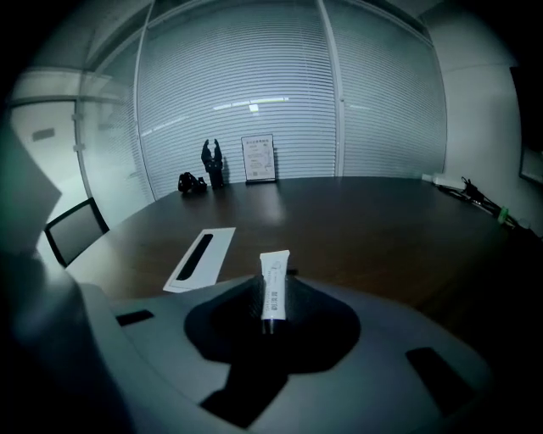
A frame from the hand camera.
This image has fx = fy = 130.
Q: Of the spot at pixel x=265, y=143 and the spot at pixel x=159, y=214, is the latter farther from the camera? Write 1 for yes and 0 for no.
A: 0
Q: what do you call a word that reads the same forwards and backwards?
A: A palindrome
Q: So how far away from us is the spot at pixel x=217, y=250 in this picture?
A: About 0.216 m from the camera.
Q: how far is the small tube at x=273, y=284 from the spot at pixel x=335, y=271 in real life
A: Estimated: 0.103 m.
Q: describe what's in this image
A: A fisheye view of a dark table in a room with blinds behind glass, with a white tube held near the camera and a white card, a framed sheet and some black objects on the table.
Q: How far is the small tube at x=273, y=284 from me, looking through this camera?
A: 0.103 m.
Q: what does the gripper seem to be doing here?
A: It seems to be picking up or moving a small white tube over the table.
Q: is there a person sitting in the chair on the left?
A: No, it's empty.
